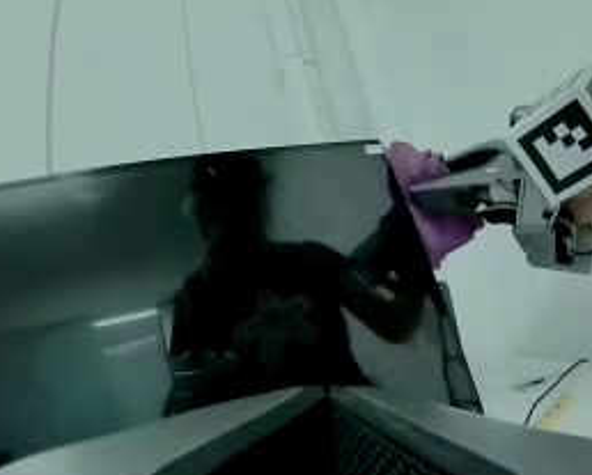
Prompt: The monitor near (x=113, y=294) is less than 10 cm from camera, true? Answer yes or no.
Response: no

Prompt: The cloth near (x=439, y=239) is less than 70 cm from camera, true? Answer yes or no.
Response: yes

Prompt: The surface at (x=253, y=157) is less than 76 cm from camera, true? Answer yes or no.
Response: yes

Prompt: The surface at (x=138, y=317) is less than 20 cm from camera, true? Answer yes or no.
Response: no

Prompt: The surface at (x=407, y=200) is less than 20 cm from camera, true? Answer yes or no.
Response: no

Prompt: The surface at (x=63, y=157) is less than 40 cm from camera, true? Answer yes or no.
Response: no

